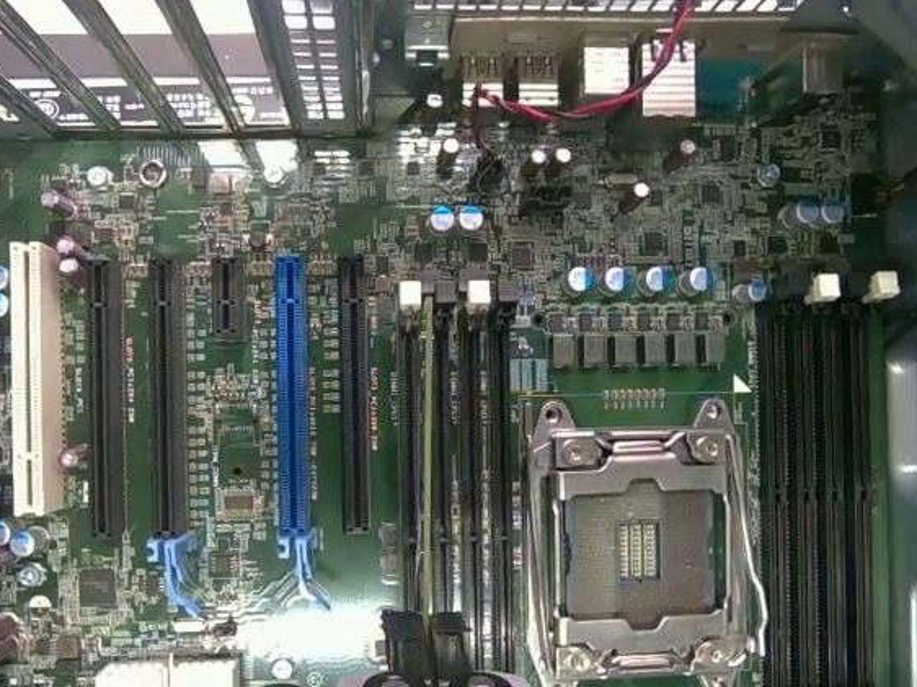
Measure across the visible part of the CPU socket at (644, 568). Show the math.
Actual size: about 8.3 cm
Endpoints: (643, 430), (646, 675)
Apparent size = sqrt((646 - 643)^2 + (675 - 430)^2) = 245 px
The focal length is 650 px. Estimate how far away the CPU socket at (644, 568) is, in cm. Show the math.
Distance = focal length * actual size / apparent size = 650 * 8.3 / 245 = 22.0 cm
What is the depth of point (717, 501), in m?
0.218
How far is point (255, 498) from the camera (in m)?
0.215
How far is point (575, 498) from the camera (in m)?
0.216
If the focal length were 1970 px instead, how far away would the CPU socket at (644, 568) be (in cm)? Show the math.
Distance = focal length * actual size / apparent size = 1970 * 8.3 / 245 = 66.7 cm
